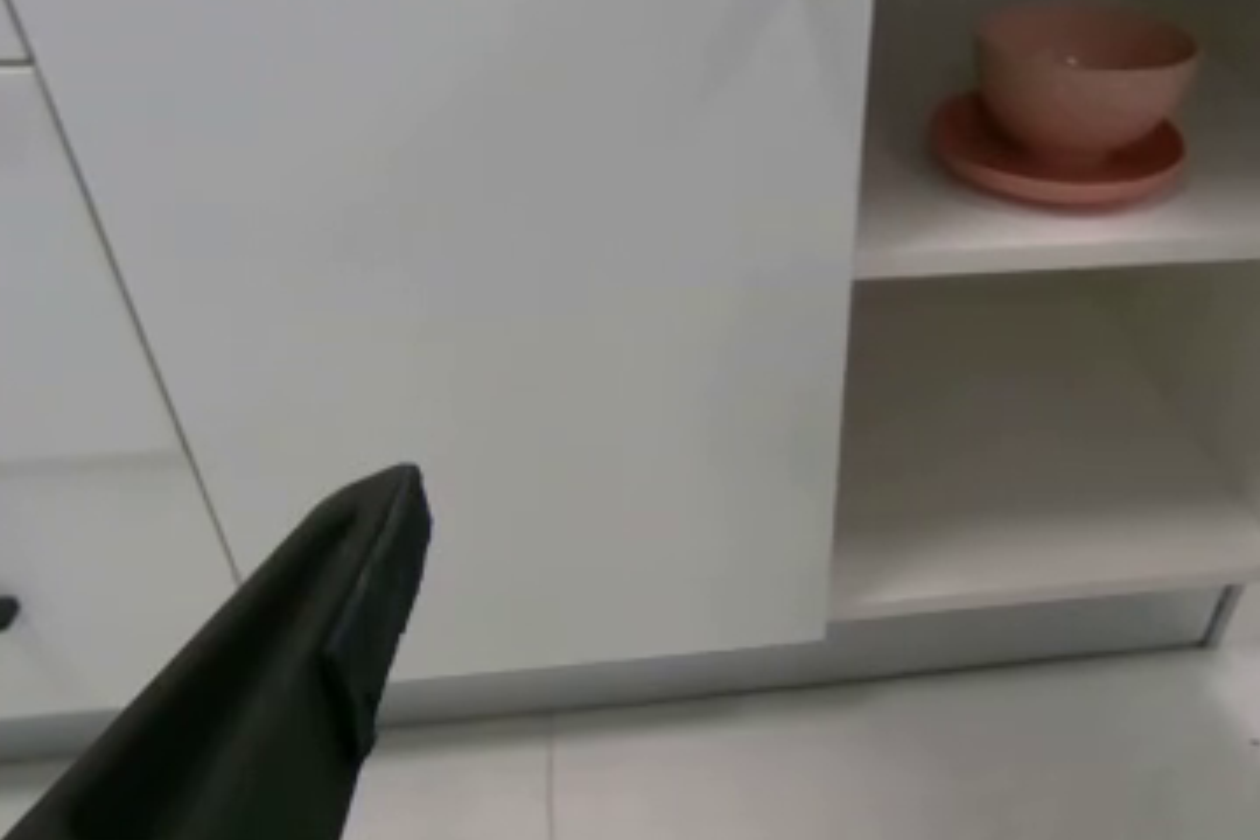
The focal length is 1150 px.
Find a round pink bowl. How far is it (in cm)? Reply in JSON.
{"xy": [1090, 103], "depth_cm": 71.2}
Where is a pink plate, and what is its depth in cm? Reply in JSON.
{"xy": [981, 155], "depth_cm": 73.8}
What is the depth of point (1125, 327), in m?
1.09
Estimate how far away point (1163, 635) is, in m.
0.99
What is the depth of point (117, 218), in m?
0.57
